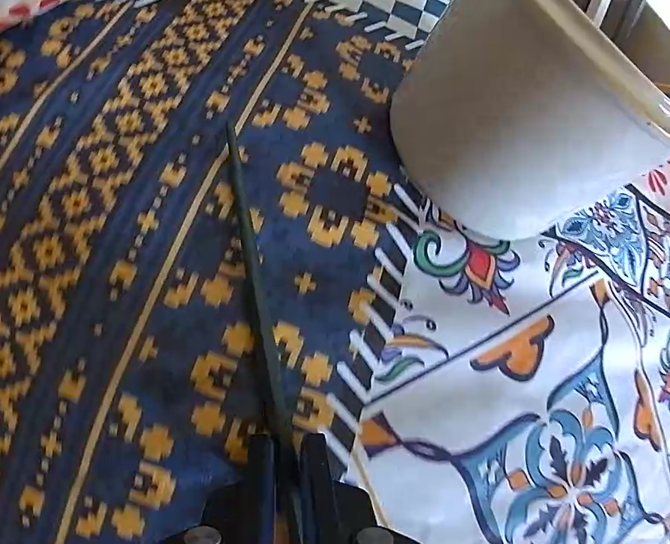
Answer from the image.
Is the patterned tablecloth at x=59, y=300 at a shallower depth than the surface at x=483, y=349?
Yep

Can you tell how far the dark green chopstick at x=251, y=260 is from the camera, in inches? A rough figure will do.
Around 5 inches.

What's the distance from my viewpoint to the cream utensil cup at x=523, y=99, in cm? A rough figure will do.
Its depth is about 11 centimeters.

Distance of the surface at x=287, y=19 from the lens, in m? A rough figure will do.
About 0.18 meters from the camera.

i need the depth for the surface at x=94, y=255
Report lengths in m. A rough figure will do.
Close to 0.12 meters.

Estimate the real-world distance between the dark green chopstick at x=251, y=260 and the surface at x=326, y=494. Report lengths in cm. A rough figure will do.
Around 7 centimeters.

